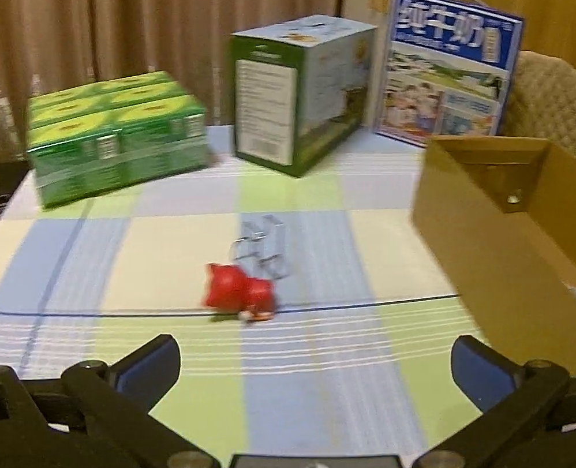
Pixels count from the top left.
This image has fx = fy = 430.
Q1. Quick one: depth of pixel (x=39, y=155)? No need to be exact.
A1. ~50 centimeters

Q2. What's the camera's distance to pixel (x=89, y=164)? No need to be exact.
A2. ~54 centimeters

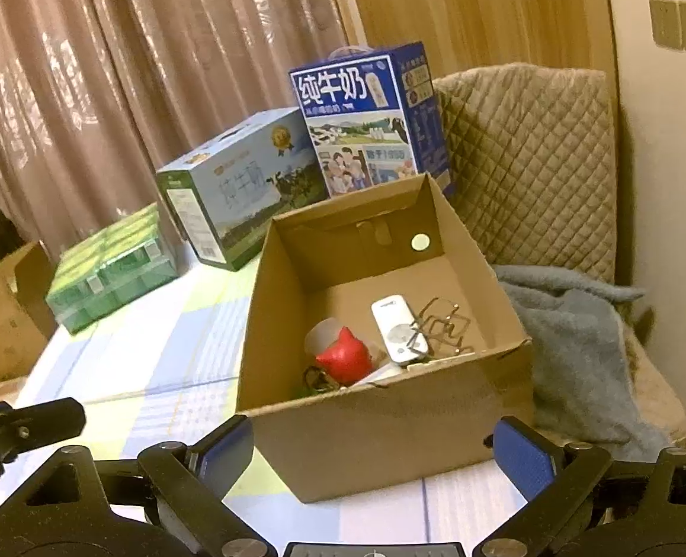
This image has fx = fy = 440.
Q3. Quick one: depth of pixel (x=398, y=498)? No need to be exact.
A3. ~34 centimeters

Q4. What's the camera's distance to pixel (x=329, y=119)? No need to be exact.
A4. ~73 centimeters

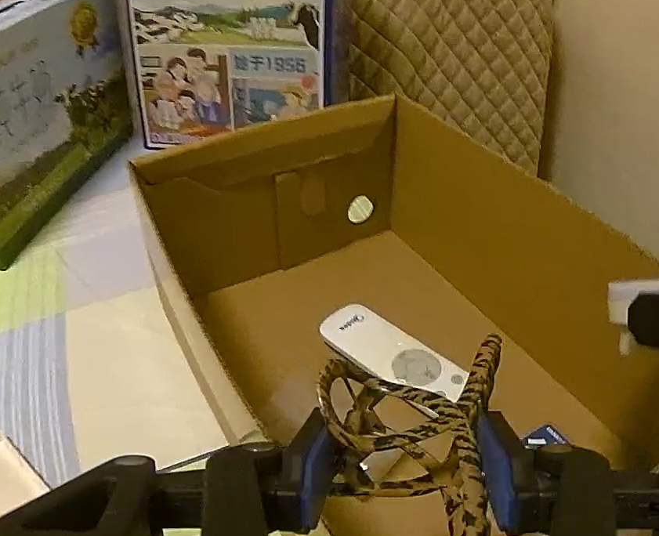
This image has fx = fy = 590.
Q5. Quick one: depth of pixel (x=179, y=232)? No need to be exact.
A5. ~41 centimeters

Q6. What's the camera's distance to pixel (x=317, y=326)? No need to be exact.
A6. ~42 centimeters

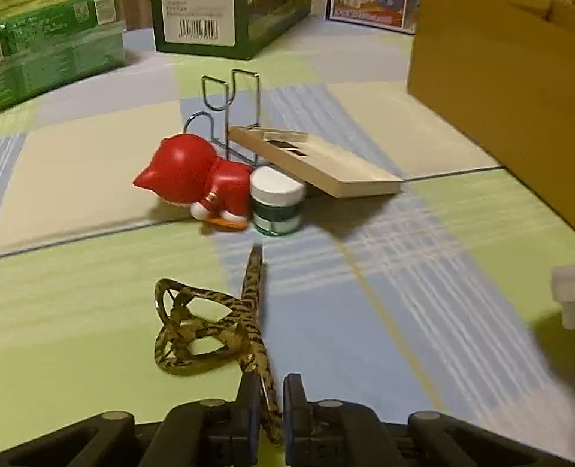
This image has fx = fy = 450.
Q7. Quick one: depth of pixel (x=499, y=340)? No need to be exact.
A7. ~21 centimeters

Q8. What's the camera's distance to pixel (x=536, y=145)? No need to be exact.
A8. ~30 centimeters

